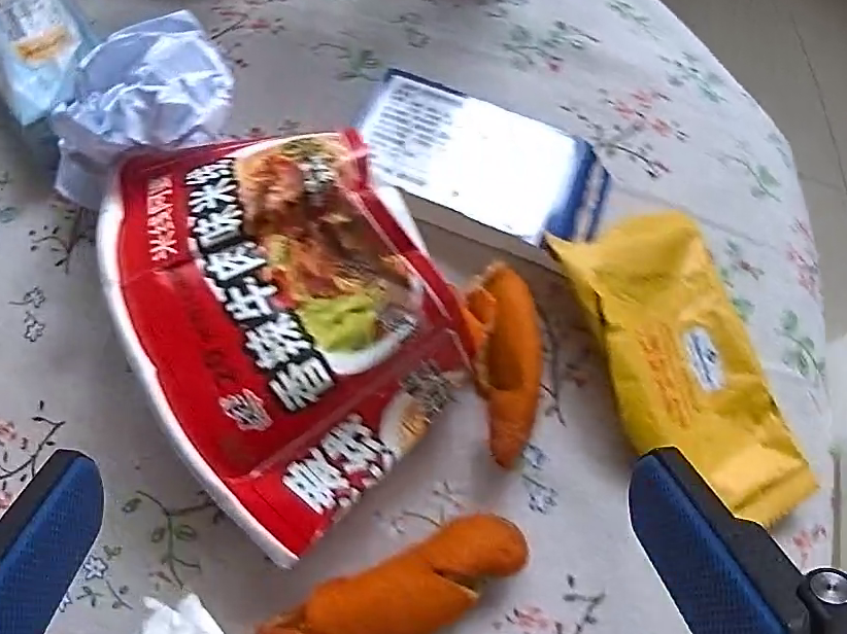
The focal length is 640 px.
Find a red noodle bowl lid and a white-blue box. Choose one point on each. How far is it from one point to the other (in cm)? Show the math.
Red noodle bowl lid: pixel (282, 333), depth ≈ 16.5 cm
White-blue box: pixel (478, 159), depth ≈ 24.0 cm
Difference across the image ≈ 8.8 cm
Depth difference = 24.0 - 16.5 = 7.5 cm
Distance = √(difference across the image² + depth difference²) = √(8.8² + 7.5²) = 11.6 cm
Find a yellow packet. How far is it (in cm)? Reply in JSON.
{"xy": [684, 364], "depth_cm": 21.0}
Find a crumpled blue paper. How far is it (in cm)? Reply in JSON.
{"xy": [148, 97], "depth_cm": 18.3}
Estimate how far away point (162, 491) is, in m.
0.200
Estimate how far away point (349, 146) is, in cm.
18.4
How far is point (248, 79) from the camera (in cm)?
28.3
